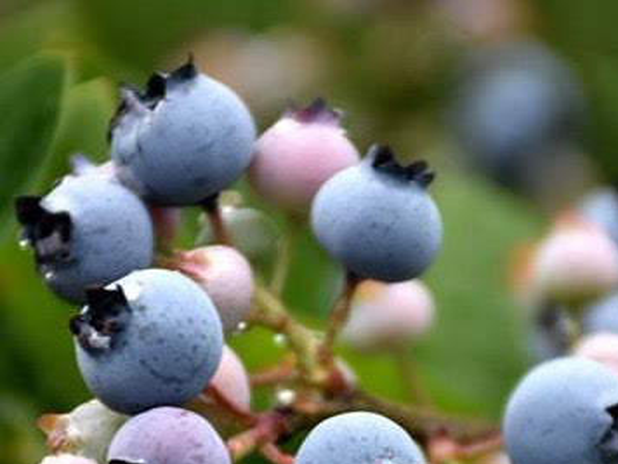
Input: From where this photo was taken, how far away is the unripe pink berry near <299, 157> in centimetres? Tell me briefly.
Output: About 29.2 cm.
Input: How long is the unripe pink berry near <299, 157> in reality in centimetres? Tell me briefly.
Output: Approximately 1.1 cm.
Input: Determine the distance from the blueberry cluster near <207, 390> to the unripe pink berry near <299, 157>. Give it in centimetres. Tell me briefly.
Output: Around 3.0 cm, point to point.
